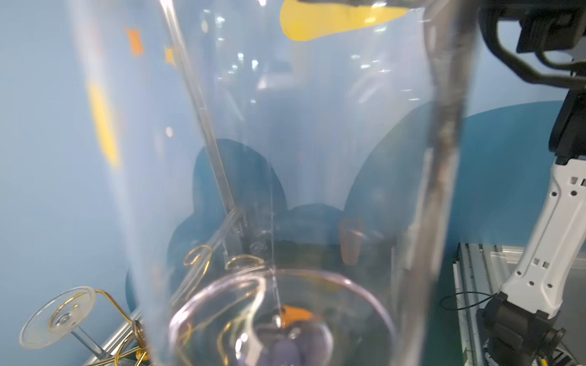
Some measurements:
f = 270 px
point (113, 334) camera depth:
55.3 centimetres
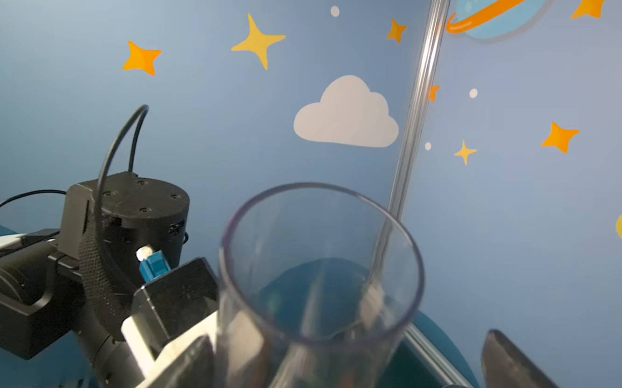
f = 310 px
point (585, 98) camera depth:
49.5 centimetres
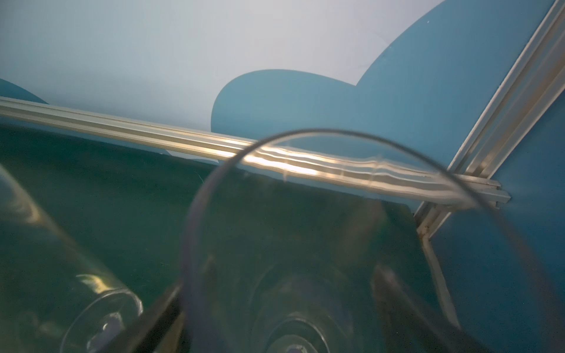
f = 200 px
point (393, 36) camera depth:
22.1 centimetres
